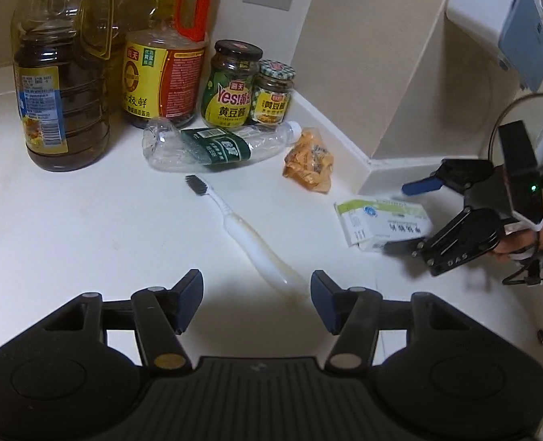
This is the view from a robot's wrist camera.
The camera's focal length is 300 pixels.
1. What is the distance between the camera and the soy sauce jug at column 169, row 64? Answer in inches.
12.0
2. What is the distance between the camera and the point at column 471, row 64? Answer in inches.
12.0
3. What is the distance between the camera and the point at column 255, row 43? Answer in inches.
15.7
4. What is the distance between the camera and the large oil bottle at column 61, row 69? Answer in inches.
7.7
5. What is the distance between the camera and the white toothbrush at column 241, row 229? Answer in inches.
11.3
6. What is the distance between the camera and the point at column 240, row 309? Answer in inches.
9.3
